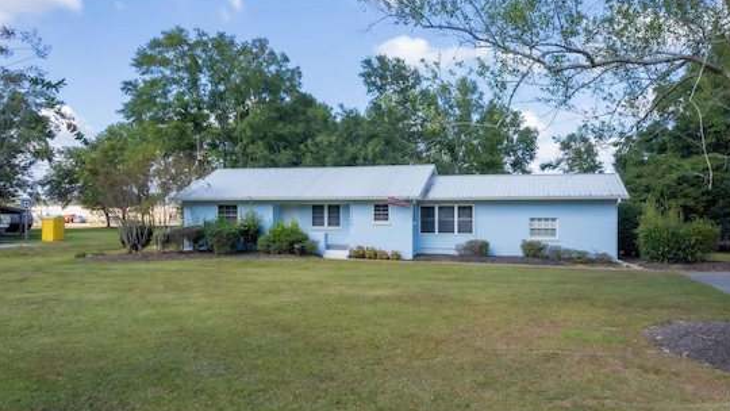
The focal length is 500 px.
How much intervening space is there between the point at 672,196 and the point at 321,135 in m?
20.9

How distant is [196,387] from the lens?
501 centimetres

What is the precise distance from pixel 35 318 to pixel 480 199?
1467cm

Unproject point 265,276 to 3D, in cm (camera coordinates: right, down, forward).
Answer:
(-271, 194, 1392)

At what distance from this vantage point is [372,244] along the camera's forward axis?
19941 millimetres

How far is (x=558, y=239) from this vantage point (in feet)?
60.7

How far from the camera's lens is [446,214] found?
66.1 ft

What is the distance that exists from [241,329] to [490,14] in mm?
5601

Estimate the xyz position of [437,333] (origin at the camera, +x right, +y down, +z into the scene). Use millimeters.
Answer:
(1030, 1814, 7100)

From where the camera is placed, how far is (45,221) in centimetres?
3103

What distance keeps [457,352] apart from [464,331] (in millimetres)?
1074

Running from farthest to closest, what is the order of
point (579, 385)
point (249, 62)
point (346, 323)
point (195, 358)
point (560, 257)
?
point (249, 62)
point (560, 257)
point (346, 323)
point (195, 358)
point (579, 385)

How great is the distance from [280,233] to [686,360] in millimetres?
16196

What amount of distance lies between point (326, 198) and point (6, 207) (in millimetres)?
28097

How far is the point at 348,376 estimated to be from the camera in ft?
17.2

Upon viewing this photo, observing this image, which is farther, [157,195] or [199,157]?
[199,157]

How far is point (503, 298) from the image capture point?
32.8 ft

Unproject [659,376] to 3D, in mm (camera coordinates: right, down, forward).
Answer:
(3091, 1797, 5144)

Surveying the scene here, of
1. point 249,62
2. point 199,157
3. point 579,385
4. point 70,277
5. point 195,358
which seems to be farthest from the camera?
point 249,62

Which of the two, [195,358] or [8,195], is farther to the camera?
[8,195]

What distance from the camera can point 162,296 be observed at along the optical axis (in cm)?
1043

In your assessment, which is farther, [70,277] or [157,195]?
[157,195]

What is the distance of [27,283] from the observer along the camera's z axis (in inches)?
499
